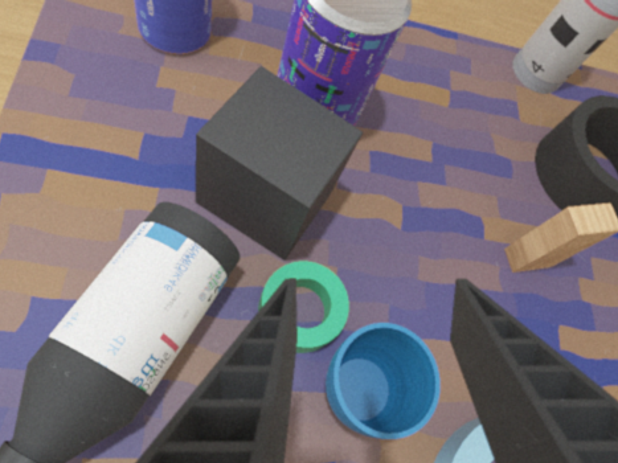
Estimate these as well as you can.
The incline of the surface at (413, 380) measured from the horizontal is 80°.
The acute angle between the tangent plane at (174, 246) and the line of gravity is 90°.
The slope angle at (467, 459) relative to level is 0°.
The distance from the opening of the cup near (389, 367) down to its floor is 5 centimeters.
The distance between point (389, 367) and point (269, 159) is 15 centimeters.
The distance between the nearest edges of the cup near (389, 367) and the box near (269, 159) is 7 centimeters.
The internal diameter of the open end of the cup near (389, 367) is 6 centimeters.
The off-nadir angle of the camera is 27°.
